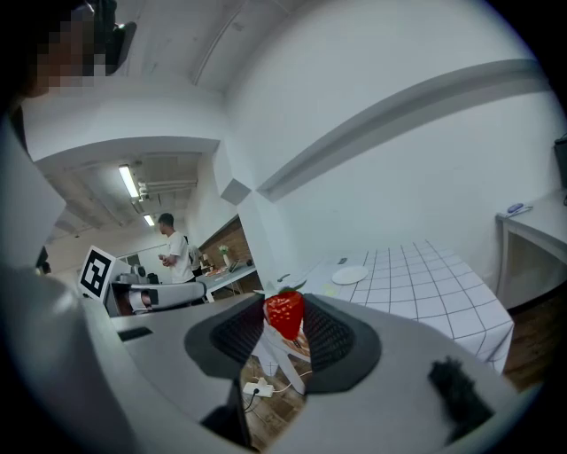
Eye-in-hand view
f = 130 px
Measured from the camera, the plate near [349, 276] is 51 centimetres away.
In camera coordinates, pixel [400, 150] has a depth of 53 centimetres.
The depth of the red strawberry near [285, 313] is 10 centimetres.
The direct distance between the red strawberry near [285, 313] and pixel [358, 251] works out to 88 centimetres.
